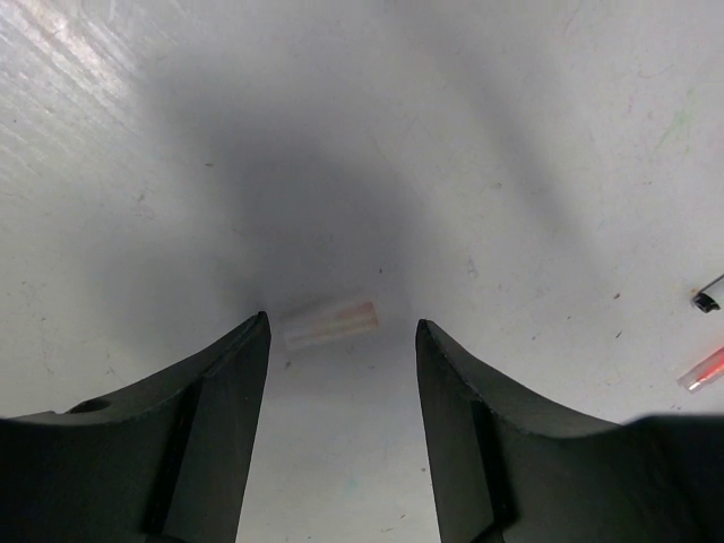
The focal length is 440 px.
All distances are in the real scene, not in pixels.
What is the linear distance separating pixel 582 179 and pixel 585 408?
139 millimetres

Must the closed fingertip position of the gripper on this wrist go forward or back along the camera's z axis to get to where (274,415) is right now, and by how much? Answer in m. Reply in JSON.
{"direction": "forward", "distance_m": 0.031}

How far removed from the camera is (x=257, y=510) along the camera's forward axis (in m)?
0.214

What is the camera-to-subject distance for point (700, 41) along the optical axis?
0.135m

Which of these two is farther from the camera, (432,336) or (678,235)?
(678,235)

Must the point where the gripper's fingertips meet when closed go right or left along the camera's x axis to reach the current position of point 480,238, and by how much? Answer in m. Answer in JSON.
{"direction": "right", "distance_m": 0.048}

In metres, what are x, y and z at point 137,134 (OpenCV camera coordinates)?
(-0.057, -0.036, 0.112)

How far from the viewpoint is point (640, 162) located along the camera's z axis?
0.154m

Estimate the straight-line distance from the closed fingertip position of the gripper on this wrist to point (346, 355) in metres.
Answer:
0.026

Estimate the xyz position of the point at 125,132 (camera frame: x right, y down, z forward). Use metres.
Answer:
(-0.060, -0.036, 0.111)

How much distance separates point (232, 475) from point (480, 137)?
11.7 centimetres

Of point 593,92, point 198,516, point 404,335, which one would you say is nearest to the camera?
point 198,516

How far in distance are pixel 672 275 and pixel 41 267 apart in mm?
237

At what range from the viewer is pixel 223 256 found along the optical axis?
13.7 centimetres

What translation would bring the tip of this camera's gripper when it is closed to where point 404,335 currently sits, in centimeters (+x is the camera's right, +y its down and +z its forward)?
(2.3, 0.6, 2.4)

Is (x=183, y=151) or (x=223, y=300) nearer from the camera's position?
(x=183, y=151)

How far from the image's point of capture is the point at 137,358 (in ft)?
0.491

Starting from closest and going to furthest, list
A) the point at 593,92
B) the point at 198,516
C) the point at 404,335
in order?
the point at 198,516, the point at 593,92, the point at 404,335

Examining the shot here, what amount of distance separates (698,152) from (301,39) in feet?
0.478

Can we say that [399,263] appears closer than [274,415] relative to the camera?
Yes

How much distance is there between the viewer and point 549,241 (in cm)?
16.4

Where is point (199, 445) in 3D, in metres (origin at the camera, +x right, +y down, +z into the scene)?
(-0.031, 0.033, 0.086)

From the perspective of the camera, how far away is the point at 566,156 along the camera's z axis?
0.479 feet

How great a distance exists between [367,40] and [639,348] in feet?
0.643

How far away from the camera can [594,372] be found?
0.217 metres

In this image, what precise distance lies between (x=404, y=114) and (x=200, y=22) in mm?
57

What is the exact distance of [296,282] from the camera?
14.8 cm
